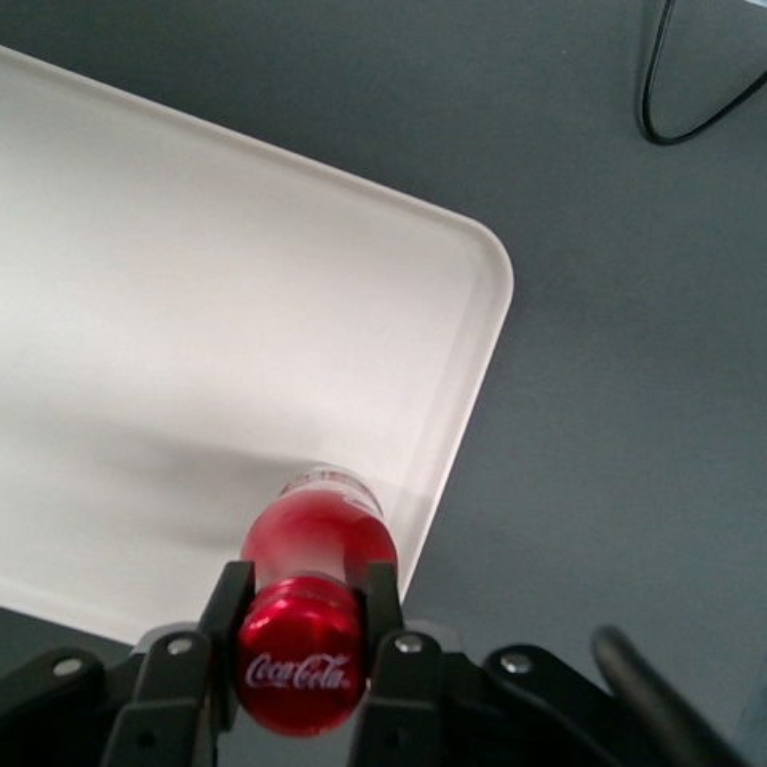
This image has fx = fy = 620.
Q: If this photo were printed as a transparency, would the tray at pixel [111, 312] appear on the right or left when viewed face-down?
A: right
Q: If an object sitting exactly at the photo's centre swapped places with the tray at pixel [111, 312], which way would the tray at pixel [111, 312] move, right or left?
A: right
